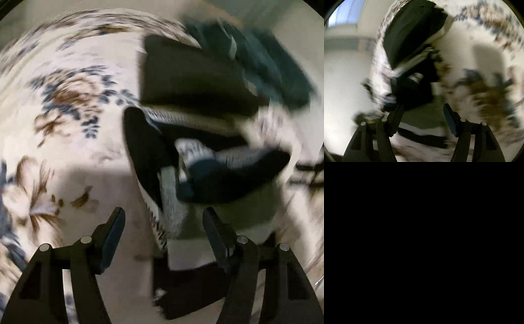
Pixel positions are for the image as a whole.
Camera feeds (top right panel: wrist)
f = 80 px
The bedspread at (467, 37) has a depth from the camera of 3 inches.
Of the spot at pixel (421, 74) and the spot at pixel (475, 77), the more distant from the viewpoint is the spot at pixel (421, 74).
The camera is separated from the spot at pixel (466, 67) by 4 inches.
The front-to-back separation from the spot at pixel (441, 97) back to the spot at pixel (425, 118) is 1 inch.
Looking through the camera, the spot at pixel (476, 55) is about 3 inches away.
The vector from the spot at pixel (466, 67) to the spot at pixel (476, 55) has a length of 1 inch.
